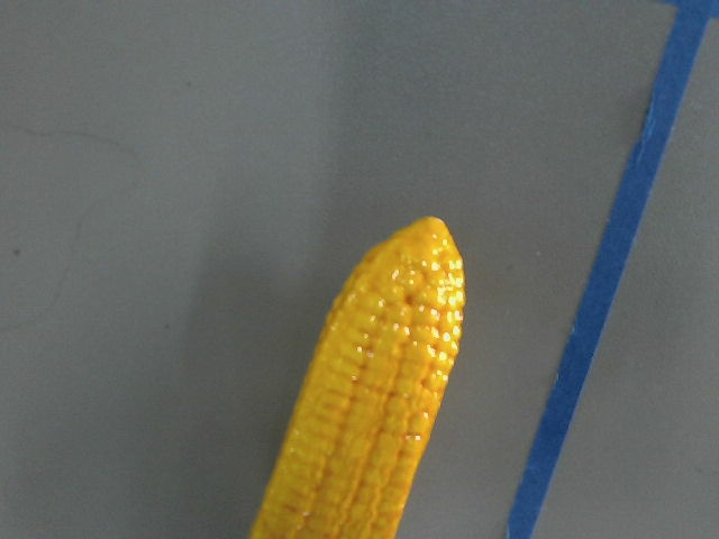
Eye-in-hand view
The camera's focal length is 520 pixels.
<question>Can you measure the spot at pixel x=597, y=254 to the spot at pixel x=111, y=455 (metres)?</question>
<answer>0.177 metres</answer>
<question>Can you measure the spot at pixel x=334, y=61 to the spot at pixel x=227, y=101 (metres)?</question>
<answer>0.035 metres</answer>
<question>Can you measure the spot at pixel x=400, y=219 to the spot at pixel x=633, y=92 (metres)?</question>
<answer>0.082 metres</answer>
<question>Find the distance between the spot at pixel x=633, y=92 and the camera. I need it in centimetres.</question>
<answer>16.0 centimetres</answer>
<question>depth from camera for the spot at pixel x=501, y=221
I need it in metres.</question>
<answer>0.166 metres</answer>
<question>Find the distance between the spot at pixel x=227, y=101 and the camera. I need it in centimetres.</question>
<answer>16.2 centimetres</answer>
